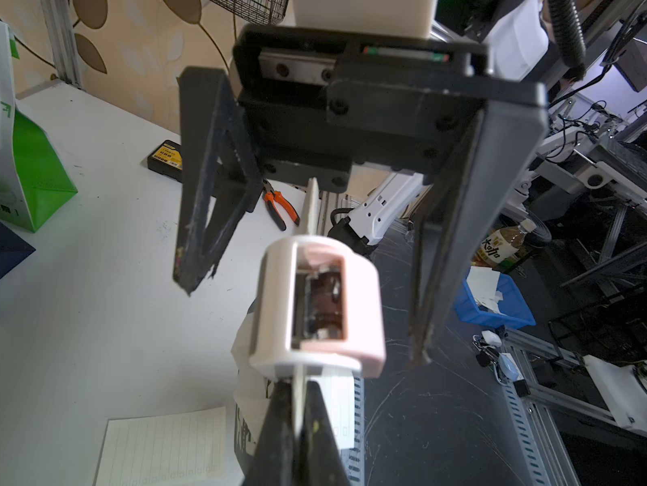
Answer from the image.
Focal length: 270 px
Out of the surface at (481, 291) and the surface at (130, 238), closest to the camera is the surface at (130, 238).
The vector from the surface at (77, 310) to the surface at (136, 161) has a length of 328 mm.
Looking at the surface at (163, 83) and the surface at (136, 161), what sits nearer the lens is the surface at (136, 161).
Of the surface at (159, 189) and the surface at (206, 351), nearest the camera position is the surface at (206, 351).
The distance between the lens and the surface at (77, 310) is 348 mm.
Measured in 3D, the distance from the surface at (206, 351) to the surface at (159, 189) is 333 mm.
